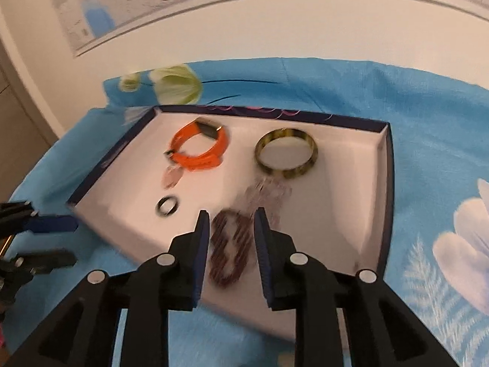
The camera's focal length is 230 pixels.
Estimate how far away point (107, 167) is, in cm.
26.0
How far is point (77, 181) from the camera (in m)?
0.289
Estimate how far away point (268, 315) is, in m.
0.123
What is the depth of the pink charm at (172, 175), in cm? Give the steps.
Physical span ≈ 2.8 cm
Edges: (164, 188), (178, 166)
Span in pixels = √((178 - 164)² + (188 - 166)²) = 26 px
Depth = focal length · physical span / span in pixels = 230 · 2.8 / 26 = 24.8 cm
